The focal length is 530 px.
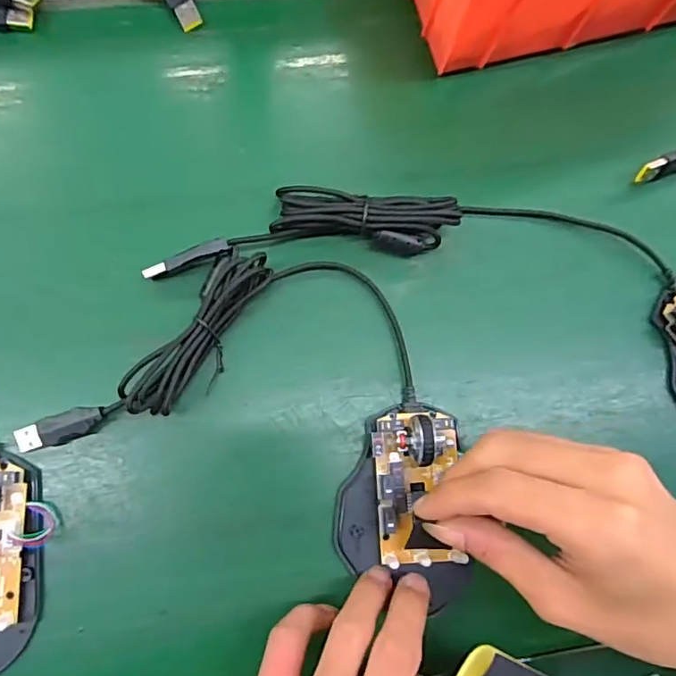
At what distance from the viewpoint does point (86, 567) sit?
0.255 metres

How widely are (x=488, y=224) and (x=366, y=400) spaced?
0.415 ft

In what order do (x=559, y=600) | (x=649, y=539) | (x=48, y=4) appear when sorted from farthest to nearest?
(x=48, y=4) > (x=559, y=600) > (x=649, y=539)

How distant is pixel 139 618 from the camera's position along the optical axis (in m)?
0.255

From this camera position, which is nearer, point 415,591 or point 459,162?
point 415,591

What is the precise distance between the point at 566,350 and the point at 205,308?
205mm

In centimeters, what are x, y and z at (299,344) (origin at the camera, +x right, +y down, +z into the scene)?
(-2.2, 0.5, 29.7)

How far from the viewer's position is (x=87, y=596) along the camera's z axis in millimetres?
252

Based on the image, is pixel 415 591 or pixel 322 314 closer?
pixel 415 591

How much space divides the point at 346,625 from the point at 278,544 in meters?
0.065

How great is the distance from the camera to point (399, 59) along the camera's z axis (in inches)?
13.58

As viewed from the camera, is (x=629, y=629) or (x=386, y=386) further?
(x=386, y=386)

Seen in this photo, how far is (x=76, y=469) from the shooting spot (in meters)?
0.264

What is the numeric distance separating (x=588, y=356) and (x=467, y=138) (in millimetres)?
152

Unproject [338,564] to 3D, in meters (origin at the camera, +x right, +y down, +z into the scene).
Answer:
(0.000, 0.122, 0.273)

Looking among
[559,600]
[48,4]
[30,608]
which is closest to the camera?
[559,600]

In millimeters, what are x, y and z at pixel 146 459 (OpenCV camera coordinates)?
(-103, 66, 272)

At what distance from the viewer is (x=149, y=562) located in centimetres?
26.1

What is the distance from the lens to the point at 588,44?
36.3 centimetres

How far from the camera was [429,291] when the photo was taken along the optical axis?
31.2 centimetres

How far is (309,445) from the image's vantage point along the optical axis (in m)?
0.288

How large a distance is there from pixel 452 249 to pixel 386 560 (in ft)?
0.586

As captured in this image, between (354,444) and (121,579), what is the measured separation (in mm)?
143
